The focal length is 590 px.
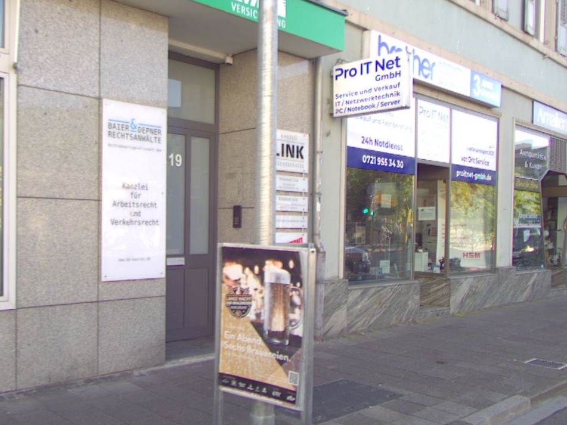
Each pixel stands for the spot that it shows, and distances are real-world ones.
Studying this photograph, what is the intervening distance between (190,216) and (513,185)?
284 inches

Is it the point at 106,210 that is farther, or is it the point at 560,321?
the point at 560,321

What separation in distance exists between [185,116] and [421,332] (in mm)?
3982

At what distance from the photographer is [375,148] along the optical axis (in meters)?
8.36

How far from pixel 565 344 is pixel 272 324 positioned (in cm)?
351

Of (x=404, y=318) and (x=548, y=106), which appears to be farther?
(x=548, y=106)

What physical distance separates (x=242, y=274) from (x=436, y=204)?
8565 mm

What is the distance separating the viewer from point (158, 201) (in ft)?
18.1

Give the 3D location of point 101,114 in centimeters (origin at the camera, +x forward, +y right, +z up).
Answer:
(505, -160, 83)

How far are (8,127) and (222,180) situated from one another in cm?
298

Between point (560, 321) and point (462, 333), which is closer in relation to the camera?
point (462, 333)

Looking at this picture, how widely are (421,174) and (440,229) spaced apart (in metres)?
1.63

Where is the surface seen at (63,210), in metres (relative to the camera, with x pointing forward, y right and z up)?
(4.76, -1.84, 0.02)

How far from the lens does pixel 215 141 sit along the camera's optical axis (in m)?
7.15

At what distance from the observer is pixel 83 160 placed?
16.2 ft

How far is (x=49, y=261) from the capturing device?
4.67 meters

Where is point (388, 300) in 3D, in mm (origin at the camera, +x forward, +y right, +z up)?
(8440, 1413, -1166)

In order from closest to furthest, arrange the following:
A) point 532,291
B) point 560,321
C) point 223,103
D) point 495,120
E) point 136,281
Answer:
point 136,281 < point 223,103 < point 560,321 < point 495,120 < point 532,291

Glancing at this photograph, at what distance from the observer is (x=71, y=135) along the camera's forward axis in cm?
483

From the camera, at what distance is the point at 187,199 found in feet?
22.1

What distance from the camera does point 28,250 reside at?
14.9ft

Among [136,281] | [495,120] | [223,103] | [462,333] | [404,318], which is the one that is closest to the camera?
[136,281]

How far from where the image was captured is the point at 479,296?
34.5ft
